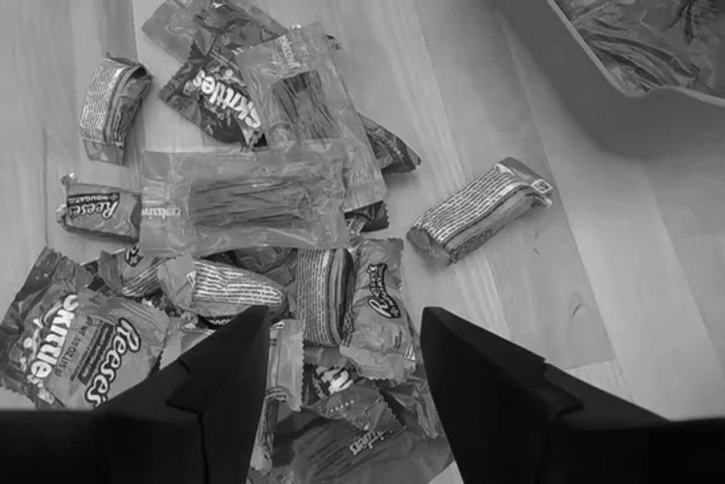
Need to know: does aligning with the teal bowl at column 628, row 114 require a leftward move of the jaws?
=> no
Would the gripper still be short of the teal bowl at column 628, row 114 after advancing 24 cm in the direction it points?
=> no
